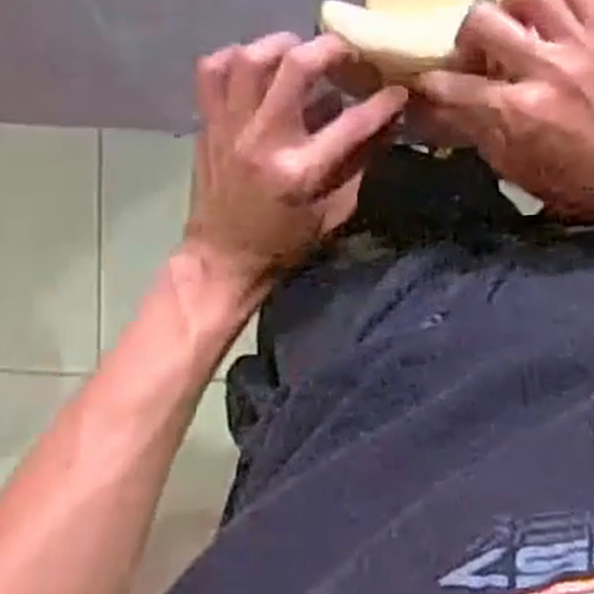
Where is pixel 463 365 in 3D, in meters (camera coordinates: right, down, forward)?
(0.067, 0.027, 0.387)

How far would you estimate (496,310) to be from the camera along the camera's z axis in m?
0.421

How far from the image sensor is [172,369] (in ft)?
1.564

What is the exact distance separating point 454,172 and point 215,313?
154 mm

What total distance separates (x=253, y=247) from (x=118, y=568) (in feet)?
0.504

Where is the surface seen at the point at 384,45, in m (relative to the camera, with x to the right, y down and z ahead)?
(0.046, -0.132, 0.485)

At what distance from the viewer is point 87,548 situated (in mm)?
436

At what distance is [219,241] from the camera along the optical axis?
485 millimetres

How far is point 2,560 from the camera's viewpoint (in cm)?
42.3

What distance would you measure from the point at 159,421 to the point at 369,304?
0.366ft

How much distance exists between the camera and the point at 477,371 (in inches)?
14.94

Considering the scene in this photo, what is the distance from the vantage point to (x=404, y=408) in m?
0.373

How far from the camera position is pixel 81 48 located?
0.525 metres

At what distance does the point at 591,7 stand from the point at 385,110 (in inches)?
4.47

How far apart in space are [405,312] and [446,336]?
38mm

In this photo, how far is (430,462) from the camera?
33.8cm

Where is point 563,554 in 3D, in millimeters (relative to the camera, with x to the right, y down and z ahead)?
(75, 71, 275)
